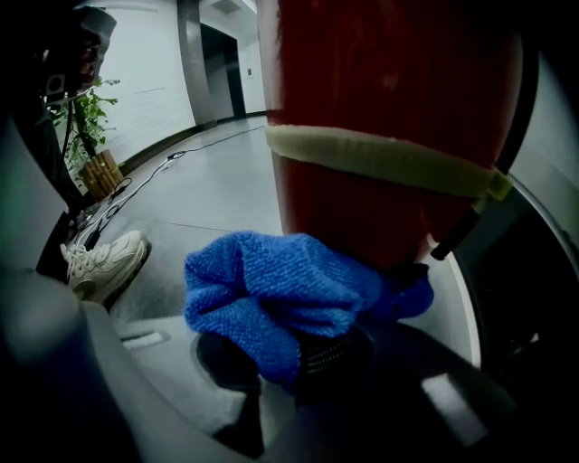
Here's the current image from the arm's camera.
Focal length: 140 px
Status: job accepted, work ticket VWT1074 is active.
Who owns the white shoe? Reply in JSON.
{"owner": null, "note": "can't tell from the photo"}

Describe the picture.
A wrist or gripper camera view shows a blue cloth at the gripper, in front of a large red object with a pale yellow-green band, with a white shoe, cables and a plant on the left.

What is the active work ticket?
The active work ticket is VWT1074.

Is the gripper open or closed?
It appears to be closed on a cloth.

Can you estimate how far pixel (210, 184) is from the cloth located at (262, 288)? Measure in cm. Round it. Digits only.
42

